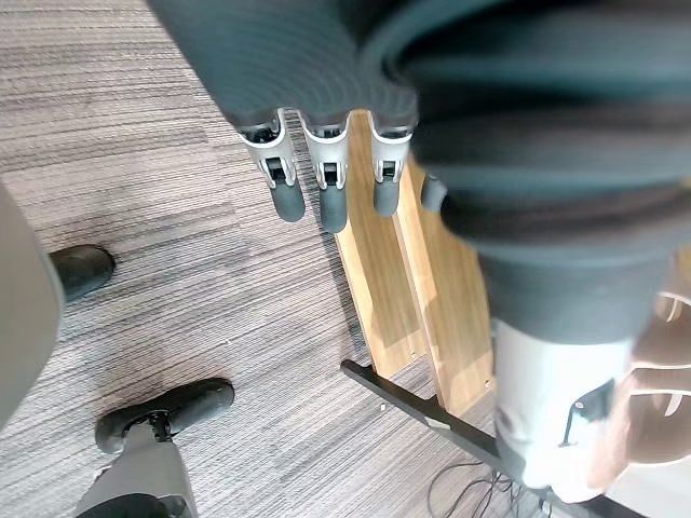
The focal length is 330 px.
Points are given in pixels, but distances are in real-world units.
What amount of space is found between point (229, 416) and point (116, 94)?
512mm

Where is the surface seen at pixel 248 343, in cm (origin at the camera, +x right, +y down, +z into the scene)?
(-18.8, 13.0, 56.1)

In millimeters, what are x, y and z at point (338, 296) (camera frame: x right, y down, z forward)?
(-39, 56, 646)

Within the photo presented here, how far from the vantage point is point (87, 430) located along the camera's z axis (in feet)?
1.494

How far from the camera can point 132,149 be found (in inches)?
18.04

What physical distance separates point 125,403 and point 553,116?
608mm

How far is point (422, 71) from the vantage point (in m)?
0.043

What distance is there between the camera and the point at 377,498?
0.719 metres

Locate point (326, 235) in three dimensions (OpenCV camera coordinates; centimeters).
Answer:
(-6.0, -6.3, 62.6)

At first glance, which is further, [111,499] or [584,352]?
[111,499]

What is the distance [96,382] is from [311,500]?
441mm

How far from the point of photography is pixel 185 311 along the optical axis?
0.506m

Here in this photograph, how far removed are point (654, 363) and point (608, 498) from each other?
120 mm

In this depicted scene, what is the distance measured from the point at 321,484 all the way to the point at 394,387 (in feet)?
0.935

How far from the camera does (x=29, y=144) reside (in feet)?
1.326

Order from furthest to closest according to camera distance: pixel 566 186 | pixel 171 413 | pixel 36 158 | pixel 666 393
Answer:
pixel 171 413, pixel 36 158, pixel 666 393, pixel 566 186

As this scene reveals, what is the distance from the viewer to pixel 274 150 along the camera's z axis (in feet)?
0.383

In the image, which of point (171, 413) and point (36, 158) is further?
point (171, 413)

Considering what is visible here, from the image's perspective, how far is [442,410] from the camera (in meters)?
0.443

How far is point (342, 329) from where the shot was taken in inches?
25.86

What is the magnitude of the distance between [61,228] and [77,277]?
0.074 metres

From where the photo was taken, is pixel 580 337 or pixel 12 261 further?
pixel 12 261

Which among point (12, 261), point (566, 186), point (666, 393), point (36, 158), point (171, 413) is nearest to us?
point (566, 186)
